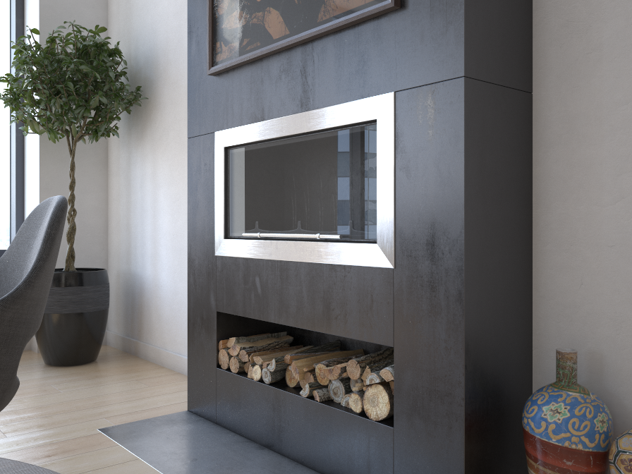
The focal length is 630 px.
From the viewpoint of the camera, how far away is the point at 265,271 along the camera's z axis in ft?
7.57

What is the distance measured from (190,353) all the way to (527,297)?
1.54 metres

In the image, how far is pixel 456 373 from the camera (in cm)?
164

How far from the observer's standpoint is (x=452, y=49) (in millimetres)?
1634

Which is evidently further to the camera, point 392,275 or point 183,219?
point 183,219

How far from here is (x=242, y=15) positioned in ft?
7.80

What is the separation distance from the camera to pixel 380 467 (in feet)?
6.10

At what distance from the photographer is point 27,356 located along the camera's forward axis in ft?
12.9

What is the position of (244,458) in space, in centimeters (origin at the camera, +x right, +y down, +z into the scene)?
(-25, 78, 221)

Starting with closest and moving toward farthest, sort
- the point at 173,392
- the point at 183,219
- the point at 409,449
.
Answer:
the point at 409,449, the point at 173,392, the point at 183,219

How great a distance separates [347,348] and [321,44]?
114 cm

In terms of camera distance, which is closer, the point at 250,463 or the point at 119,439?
the point at 250,463

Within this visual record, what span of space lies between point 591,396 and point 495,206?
537mm

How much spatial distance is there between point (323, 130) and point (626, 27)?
3.03ft

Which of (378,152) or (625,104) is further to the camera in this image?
(378,152)

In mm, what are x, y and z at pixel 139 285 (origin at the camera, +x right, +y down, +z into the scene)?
(-1108, 303, 3938)

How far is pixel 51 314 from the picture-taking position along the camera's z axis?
356 centimetres

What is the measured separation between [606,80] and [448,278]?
0.67 m

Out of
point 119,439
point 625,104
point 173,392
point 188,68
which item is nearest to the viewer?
point 625,104

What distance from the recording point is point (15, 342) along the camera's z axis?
133 cm

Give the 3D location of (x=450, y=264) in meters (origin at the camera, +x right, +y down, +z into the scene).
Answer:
(0.35, 0.07, 1.65)

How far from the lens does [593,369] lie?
168cm

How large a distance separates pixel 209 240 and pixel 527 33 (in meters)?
1.48
